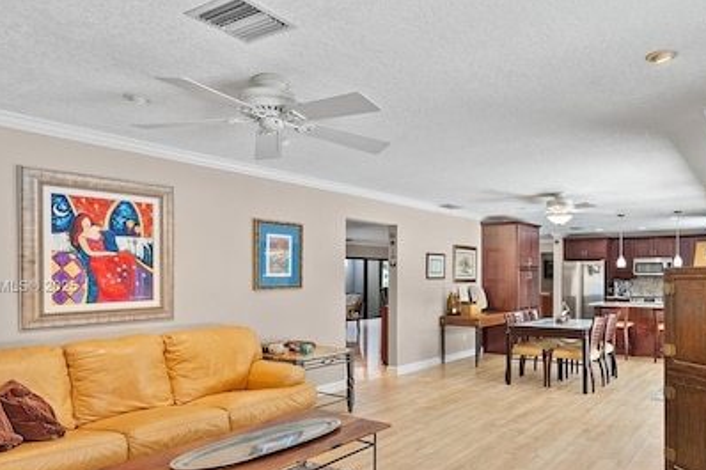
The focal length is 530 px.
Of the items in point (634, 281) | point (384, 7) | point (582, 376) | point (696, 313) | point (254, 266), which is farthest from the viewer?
point (634, 281)

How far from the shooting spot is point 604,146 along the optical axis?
164 inches

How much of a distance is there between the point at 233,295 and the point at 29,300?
1.64 m

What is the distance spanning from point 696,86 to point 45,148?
4.19 metres

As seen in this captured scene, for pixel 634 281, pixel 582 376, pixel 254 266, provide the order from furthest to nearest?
1. pixel 634 281
2. pixel 582 376
3. pixel 254 266

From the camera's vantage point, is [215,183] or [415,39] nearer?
[415,39]

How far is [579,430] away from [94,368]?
382cm

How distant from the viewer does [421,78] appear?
2.98 meters

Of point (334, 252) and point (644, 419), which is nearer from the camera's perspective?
point (644, 419)

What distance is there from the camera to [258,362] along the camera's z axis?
182 inches

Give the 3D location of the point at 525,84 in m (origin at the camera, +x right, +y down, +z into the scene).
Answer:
(0.98, -0.84, 2.99)

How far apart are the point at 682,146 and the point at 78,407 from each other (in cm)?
480

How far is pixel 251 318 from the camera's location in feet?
17.2

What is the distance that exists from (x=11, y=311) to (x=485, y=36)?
346cm

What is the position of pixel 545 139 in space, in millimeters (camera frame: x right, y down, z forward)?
(1494, -734, 4055)

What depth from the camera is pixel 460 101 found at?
3318 millimetres

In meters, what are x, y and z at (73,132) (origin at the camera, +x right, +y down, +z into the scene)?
(-1.94, -0.70, 4.15)

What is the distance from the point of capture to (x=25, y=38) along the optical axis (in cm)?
270

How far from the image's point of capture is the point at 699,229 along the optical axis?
33.0 feet

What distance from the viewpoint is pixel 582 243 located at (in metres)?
11.6

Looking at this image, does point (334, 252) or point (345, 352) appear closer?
point (345, 352)

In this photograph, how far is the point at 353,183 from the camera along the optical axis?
20.4 ft

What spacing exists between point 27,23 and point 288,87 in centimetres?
118
